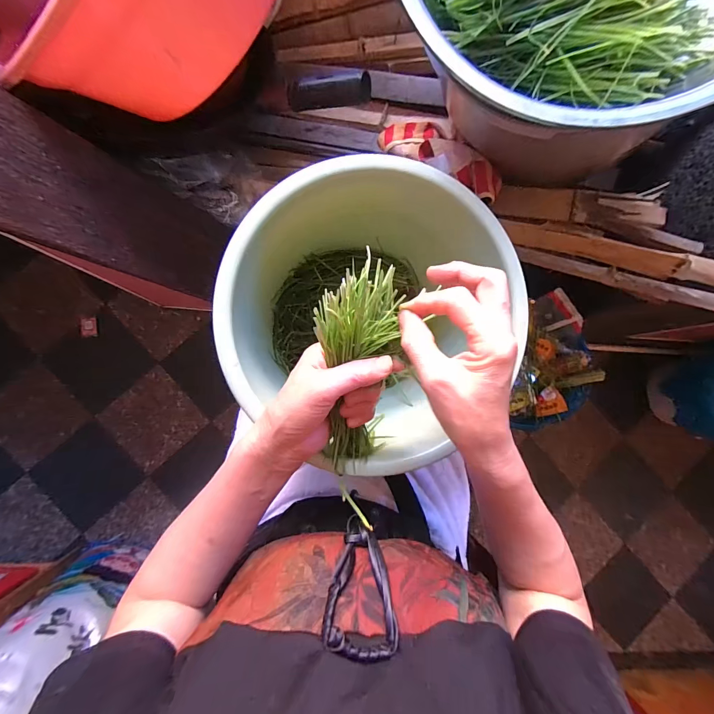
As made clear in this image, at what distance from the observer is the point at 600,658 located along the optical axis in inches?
10.46

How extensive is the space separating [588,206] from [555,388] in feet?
1.38

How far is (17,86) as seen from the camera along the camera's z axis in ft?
1.26

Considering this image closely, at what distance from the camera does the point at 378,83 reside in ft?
1.92

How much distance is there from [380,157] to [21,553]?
1438 mm

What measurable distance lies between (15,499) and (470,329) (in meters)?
1.36

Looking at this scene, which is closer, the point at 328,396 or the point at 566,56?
the point at 328,396

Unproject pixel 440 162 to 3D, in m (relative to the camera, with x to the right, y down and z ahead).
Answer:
(0.119, -0.276, 0.484)

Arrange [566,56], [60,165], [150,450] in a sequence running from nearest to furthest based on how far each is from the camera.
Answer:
[566,56] < [60,165] < [150,450]

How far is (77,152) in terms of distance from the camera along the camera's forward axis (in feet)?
1.42

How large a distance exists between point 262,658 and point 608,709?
0.23 metres

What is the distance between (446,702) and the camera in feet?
0.66

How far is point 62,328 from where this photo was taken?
3.243ft

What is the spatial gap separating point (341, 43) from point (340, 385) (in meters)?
0.68

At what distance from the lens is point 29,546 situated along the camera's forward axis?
100.3 centimetres

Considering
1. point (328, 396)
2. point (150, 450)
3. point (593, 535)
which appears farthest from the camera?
point (593, 535)

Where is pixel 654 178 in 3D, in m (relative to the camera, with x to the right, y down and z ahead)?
(0.528, -0.317, 0.607)

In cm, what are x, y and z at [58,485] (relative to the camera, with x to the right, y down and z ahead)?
(-88.5, 38.1, 101.6)

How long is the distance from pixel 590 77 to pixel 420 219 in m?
0.20

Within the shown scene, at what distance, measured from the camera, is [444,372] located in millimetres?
237

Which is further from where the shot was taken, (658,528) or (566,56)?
(658,528)

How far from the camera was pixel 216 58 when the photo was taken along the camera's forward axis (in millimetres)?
427

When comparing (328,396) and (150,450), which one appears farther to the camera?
(150,450)
